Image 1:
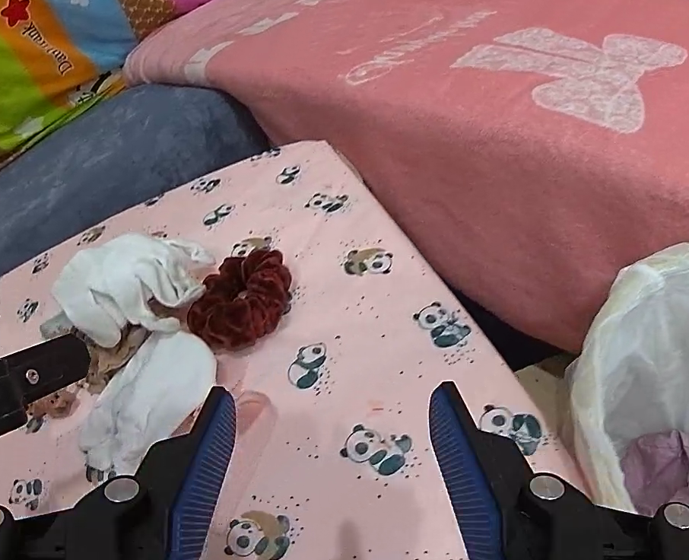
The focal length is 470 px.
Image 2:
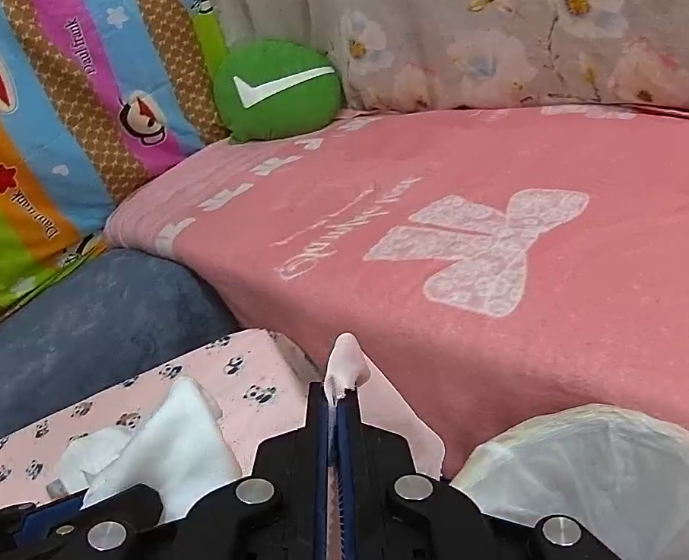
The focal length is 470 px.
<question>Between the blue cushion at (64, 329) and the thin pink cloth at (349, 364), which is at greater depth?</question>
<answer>The blue cushion.</answer>
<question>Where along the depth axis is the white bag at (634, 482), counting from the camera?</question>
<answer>32.5 centimetres.</answer>
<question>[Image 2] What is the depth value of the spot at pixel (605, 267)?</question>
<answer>43.3 centimetres.</answer>
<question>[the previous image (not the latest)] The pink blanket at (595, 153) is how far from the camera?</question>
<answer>31.5 centimetres.</answer>
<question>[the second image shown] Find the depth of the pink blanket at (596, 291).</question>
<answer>41.1 centimetres.</answer>
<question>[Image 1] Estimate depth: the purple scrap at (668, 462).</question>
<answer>33.4 centimetres.</answer>
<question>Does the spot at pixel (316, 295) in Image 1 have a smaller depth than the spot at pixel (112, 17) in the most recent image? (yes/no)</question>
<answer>Yes.</answer>
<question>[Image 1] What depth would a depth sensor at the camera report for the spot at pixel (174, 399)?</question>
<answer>25.0 centimetres.</answer>
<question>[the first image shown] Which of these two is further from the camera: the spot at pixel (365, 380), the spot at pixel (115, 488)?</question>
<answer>The spot at pixel (365, 380).</answer>
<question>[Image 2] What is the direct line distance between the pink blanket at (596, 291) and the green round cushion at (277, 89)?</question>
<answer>101.6 centimetres.</answer>
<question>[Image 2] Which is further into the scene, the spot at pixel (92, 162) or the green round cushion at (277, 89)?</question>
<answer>The green round cushion at (277, 89).</answer>
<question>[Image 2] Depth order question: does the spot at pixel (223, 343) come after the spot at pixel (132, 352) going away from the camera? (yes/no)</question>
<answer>No.</answer>
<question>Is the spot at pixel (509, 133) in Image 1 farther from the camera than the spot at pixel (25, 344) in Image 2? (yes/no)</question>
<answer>No.</answer>
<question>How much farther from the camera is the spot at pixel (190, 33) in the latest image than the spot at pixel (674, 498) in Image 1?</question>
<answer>79.7 centimetres.</answer>
